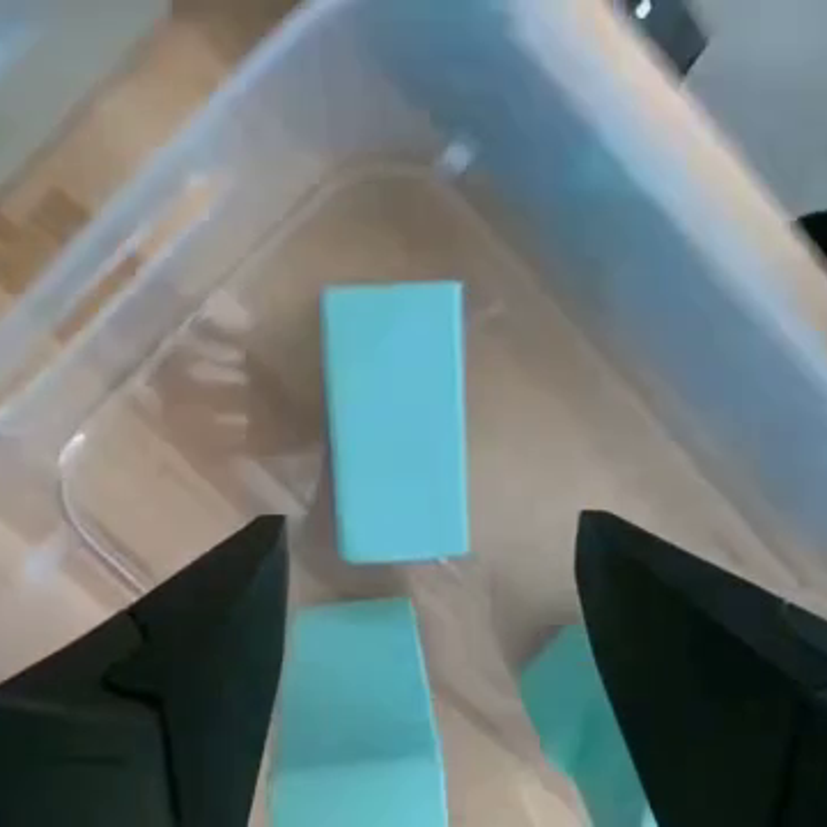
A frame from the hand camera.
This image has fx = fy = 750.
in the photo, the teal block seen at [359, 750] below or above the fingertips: below
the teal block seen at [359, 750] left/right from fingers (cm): 1.3 to the left
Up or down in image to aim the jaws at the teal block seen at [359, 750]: down
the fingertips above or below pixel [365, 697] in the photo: above
